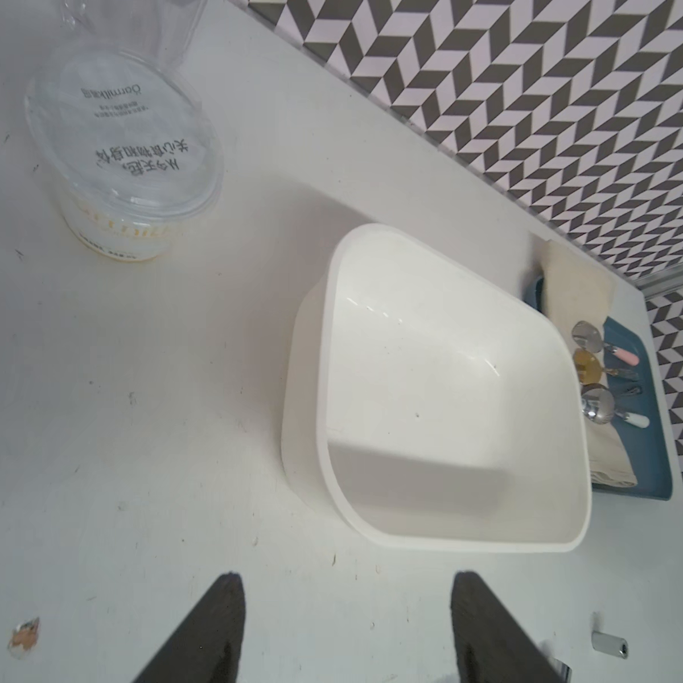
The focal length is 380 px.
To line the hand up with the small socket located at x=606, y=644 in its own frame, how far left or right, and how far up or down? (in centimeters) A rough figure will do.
27 centimeters right, 31 centimeters down.
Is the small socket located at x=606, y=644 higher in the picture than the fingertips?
No.
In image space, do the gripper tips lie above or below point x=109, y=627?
Above.
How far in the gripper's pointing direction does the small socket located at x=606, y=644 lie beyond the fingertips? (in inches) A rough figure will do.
6 inches.
